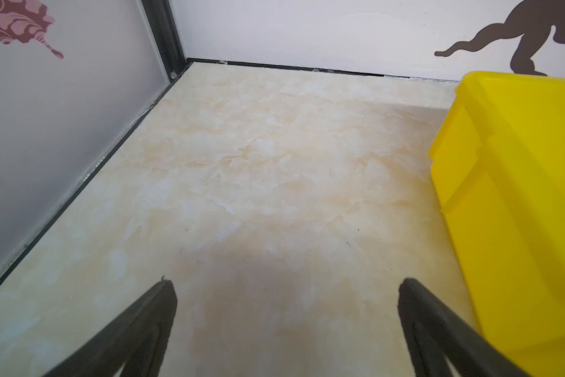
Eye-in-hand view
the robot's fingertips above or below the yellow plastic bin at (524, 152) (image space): below
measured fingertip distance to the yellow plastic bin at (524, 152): 151 millimetres
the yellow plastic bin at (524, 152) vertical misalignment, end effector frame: up by 32 millimetres
